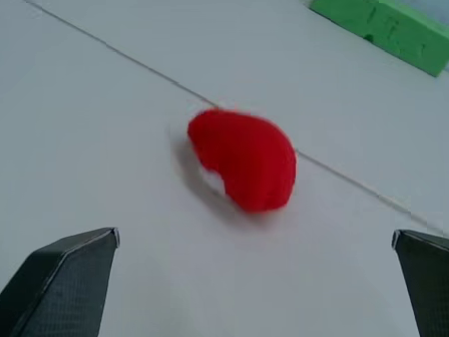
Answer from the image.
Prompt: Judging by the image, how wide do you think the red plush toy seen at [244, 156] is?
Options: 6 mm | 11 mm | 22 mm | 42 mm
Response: 42 mm

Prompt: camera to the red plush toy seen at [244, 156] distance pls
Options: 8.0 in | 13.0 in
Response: 8.0 in

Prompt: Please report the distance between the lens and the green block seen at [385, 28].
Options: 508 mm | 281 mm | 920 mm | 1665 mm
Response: 508 mm

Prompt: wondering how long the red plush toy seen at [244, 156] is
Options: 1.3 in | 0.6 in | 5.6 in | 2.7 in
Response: 2.7 in

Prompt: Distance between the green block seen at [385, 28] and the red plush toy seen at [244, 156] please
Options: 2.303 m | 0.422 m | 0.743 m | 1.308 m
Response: 0.422 m

